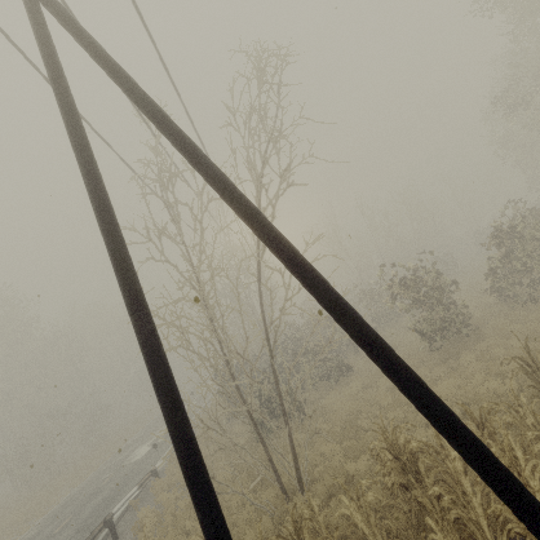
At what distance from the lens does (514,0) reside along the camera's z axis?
21158 millimetres

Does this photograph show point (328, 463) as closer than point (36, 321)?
Yes

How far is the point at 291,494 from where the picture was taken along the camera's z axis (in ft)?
39.5

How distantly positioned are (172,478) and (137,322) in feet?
54.5

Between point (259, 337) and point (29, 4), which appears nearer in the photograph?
point (29, 4)

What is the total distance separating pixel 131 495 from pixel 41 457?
2156 cm

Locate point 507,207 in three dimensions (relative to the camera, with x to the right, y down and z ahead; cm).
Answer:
(1217, -346, 2285)

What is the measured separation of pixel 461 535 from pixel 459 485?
0.66 meters

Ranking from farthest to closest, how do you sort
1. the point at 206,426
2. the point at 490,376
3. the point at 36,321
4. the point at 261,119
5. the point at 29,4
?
the point at 36,321
the point at 490,376
the point at 261,119
the point at 206,426
the point at 29,4

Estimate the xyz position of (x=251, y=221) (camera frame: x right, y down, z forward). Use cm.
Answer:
(-24, -60, 488)

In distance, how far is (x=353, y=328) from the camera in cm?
476

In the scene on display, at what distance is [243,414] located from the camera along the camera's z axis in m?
12.1

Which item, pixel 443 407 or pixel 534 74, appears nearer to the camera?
pixel 443 407

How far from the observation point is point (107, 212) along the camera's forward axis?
496 centimetres

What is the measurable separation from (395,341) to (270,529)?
13.8m

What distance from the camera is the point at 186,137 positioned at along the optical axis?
5.00 m

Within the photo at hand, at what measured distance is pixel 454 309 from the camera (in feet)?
58.6

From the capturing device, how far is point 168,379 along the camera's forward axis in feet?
15.8

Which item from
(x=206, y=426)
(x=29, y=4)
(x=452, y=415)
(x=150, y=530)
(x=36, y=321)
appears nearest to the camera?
(x=452, y=415)
